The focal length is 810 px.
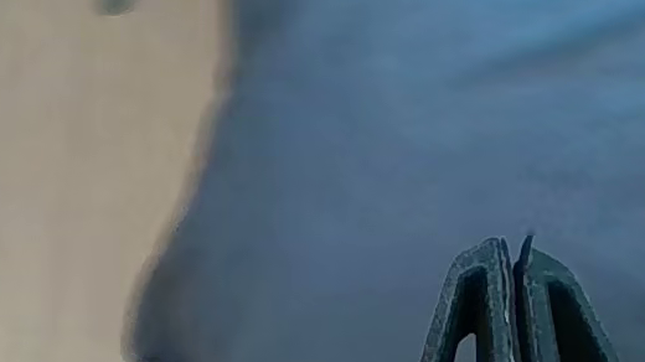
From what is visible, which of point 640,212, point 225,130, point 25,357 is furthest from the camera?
point 25,357

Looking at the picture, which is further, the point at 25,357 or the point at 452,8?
the point at 25,357

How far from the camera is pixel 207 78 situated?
3.731ft

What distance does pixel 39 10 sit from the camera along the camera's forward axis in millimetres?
1209

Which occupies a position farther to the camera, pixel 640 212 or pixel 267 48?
pixel 267 48

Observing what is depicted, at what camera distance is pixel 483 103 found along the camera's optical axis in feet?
1.378

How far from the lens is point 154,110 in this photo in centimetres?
111.4

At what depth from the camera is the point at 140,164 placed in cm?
107.8

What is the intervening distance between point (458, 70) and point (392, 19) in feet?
0.153

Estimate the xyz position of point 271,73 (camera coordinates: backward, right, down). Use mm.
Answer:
(-455, -24, -56)

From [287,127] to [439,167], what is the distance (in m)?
0.083

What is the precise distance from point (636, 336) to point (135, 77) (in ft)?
2.860

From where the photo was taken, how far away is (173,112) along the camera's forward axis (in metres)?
1.113

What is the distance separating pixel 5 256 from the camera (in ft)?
3.352

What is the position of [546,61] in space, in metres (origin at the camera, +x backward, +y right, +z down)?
(-0.430, 0.120, -0.063)

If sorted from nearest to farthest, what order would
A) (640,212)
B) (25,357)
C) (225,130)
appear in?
(640,212) < (225,130) < (25,357)

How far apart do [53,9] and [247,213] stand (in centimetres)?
87.9

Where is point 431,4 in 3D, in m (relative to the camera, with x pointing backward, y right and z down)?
(-0.450, 0.061, -0.094)

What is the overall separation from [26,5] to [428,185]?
0.950 meters

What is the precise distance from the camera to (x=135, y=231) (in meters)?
1.032

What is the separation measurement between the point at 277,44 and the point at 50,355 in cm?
63.3

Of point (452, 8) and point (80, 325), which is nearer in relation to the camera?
point (452, 8)

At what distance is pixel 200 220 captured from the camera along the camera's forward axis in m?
0.446
